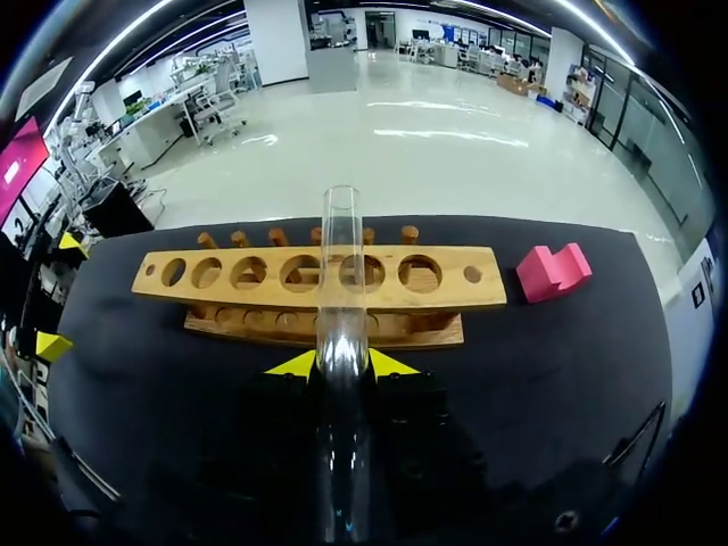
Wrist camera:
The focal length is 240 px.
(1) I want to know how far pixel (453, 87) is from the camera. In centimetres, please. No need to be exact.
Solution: about 304cm
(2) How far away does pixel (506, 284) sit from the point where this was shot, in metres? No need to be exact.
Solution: about 0.20m
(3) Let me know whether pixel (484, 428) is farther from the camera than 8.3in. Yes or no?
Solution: no
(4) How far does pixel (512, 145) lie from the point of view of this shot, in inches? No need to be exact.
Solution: about 77in
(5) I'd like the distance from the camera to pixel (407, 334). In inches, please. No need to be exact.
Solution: about 7in
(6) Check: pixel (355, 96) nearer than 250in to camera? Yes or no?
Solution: yes
